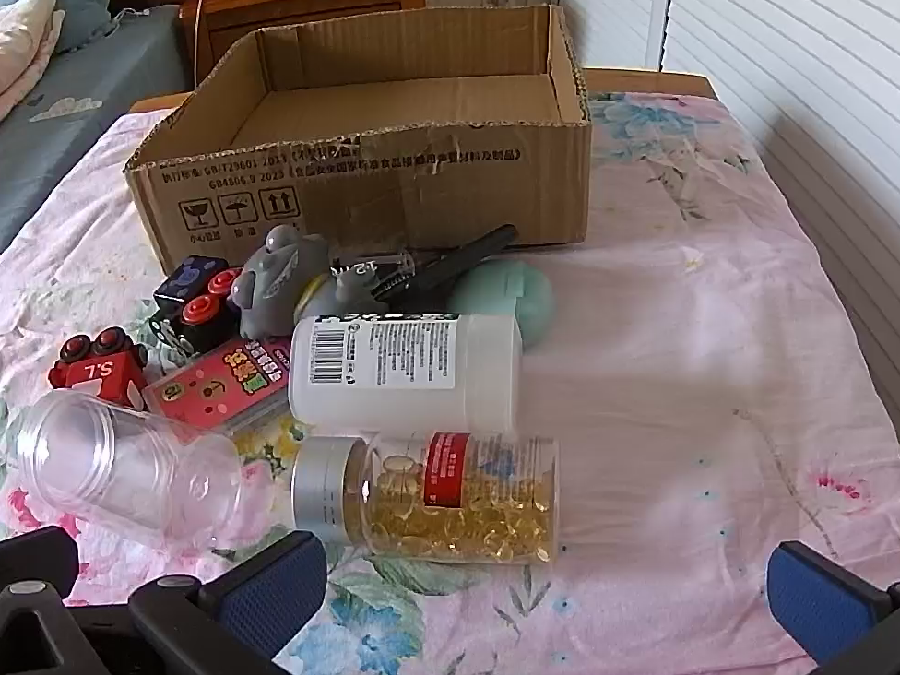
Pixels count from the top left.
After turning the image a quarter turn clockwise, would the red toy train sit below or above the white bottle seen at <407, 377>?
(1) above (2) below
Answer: 1
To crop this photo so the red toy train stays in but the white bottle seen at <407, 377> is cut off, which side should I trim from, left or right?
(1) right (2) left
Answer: 1
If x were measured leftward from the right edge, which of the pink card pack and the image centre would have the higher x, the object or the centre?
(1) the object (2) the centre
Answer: 1
